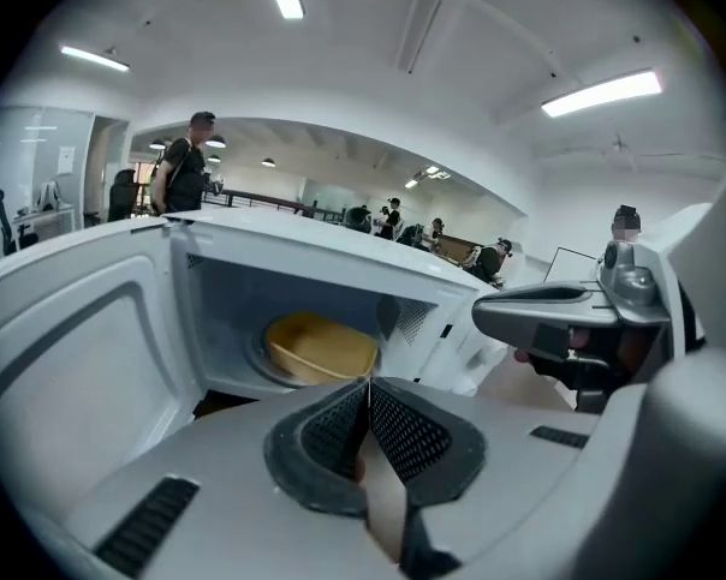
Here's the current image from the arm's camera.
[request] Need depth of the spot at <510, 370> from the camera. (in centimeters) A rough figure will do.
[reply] 50 cm
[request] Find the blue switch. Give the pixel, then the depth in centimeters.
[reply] blue switch not found
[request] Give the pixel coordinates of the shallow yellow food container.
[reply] <319, 348>
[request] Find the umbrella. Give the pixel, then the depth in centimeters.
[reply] not in this picture
